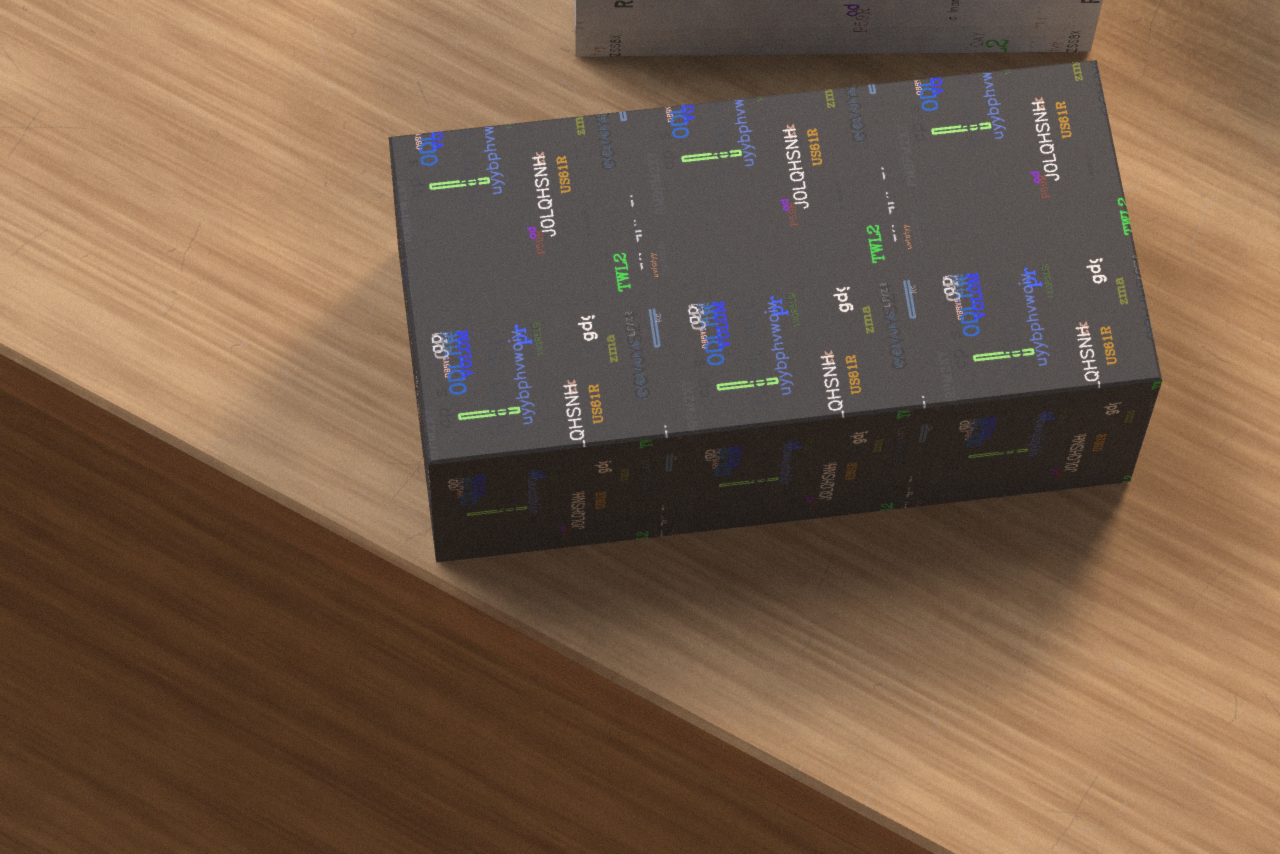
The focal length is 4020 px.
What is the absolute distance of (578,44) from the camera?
109.5cm

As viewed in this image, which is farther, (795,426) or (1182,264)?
(1182,264)

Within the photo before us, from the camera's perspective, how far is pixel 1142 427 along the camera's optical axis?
3.345 ft

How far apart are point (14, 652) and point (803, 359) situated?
79.1cm

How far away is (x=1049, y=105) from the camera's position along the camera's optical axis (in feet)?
3.36

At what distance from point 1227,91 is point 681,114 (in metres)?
0.17

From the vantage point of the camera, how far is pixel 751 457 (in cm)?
100.4

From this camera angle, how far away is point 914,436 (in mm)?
1005

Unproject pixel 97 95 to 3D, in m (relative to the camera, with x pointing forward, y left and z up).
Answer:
(1.095, 0.148, 0.090)

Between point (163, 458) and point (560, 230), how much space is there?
0.442 feet

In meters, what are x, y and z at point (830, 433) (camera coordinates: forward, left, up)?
(0.997, -0.047, -0.002)

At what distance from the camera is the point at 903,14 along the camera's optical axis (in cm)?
108.4

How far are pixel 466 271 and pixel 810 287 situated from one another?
0.282 feet

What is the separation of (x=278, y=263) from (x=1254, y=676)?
0.917 ft

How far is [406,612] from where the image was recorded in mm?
1725

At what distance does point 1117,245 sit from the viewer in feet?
3.31

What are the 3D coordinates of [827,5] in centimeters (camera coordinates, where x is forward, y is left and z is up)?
(107.9, -5.0, 11.3)

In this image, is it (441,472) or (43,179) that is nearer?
(441,472)

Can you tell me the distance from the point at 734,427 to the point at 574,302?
5.2cm

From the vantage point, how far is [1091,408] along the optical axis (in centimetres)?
100.4
